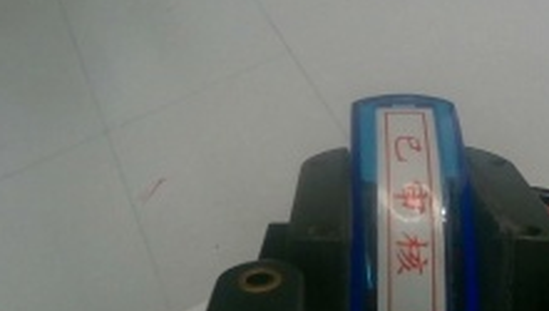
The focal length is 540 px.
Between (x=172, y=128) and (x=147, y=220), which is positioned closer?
(x=147, y=220)

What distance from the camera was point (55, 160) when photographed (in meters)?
0.254

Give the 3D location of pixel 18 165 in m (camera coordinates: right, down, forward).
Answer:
(-0.111, 0.005, 0.257)

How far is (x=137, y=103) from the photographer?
26.3 cm

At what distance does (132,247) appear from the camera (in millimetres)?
223

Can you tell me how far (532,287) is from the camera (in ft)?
0.231

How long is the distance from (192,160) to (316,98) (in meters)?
0.061

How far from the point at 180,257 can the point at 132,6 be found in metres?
0.151

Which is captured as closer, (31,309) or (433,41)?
(31,309)

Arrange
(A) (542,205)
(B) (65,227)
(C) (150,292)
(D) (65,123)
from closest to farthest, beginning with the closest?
(A) (542,205)
(C) (150,292)
(B) (65,227)
(D) (65,123)

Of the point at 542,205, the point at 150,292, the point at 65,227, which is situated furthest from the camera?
the point at 65,227

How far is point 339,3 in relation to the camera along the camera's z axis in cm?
27.5

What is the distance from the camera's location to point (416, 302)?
0.269 feet

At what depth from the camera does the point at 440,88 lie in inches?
9.25

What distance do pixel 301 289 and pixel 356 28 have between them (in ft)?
0.700

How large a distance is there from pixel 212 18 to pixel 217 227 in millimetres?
119

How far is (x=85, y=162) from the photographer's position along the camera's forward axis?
25.0 centimetres

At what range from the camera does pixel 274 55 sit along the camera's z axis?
0.866 ft

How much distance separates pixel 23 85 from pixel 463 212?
25.4 centimetres

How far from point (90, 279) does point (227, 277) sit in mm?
163

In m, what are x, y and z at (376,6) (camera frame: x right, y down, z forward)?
(0.052, -0.075, 0.269)

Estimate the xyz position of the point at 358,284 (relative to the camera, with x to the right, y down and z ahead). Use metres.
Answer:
(0.013, 0.020, 0.084)

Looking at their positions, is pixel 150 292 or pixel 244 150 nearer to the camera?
pixel 150 292
